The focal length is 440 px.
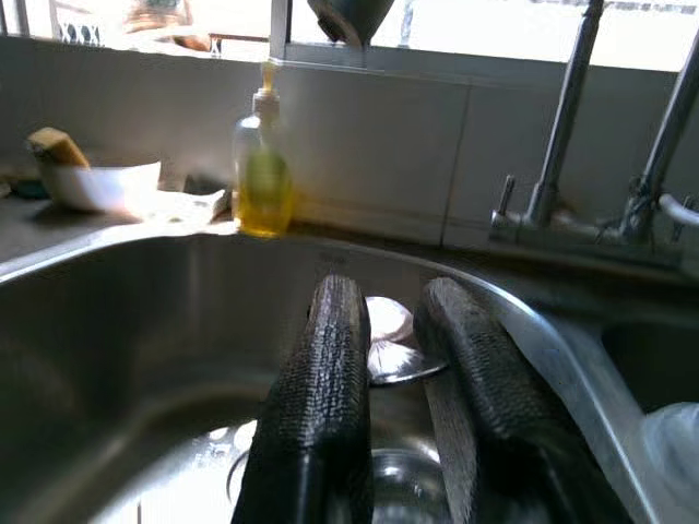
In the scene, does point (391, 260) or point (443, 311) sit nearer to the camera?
point (443, 311)

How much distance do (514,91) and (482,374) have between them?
46.7 cm

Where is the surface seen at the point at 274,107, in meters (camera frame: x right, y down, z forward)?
(-0.084, -0.160, 0.475)

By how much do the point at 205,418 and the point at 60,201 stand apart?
30.4 cm

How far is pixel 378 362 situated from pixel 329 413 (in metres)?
0.029

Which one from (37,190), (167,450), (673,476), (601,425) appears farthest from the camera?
(37,190)

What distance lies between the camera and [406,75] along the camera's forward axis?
1.754 ft

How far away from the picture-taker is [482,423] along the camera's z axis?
0.060 meters

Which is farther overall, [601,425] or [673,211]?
[673,211]

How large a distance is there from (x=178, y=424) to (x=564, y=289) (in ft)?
1.414

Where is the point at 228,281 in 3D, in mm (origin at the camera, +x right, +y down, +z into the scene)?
(-143, 28, 511)

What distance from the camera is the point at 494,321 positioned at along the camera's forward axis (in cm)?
8.2

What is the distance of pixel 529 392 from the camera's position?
2.47 inches

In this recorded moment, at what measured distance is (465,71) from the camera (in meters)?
0.524

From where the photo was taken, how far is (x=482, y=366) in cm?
6.7

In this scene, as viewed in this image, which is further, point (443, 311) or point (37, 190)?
point (37, 190)

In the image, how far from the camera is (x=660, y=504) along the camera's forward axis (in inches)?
7.90

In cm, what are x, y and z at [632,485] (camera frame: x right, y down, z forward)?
(13.5, 11.0, 21.4)

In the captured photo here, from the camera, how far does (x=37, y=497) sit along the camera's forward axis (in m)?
0.371

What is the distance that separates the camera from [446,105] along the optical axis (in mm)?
484

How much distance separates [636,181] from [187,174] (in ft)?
1.667

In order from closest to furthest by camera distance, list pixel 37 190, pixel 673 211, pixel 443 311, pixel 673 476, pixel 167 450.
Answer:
pixel 443 311 < pixel 673 476 < pixel 673 211 < pixel 167 450 < pixel 37 190
